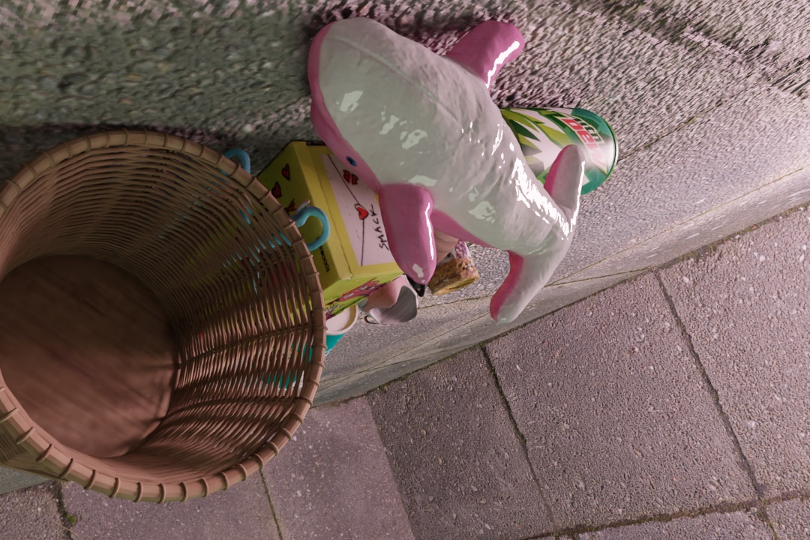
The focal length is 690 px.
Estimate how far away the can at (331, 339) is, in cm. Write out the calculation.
Edge pixels: (273, 386), (358, 308)
True size ≈ 15.2 cm
Size in pixels = √((358 - 273)² + (386 - 308)²) = 115 px
Depth = focal length · true size / size in pixels = 690 · 15.2 / 115 = 91.2 cm
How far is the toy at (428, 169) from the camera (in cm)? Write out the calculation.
Edge pixels: (357, 17), (511, 321)
True size ≈ 23.8 cm
Size in pixels = √((511 - 357)² + (321 - 17)²) = 341 px
Depth = focal length · true size / size in pixels = 690 · 23.8 / 341 = 48.2 cm
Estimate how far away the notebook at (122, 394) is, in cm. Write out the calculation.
Edge pixels: (109, 335), (110, 460)
True size ≈ 15.6 cm
Size in pixels = √((110 - 109)² + (460 - 335)²) = 125 px
Depth = focal length · true size / size in pixels = 690 · 15.6 / 125 = 86.1 cm
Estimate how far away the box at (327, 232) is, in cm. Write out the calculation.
Edge pixels: (286, 145), (356, 319)
True size ≈ 16.6 cm
Size in pixels = √((356 - 286)² + (319 - 145)²) = 188 px
Depth = focal length · true size / size in pixels = 690 · 16.6 / 188 = 60.9 cm
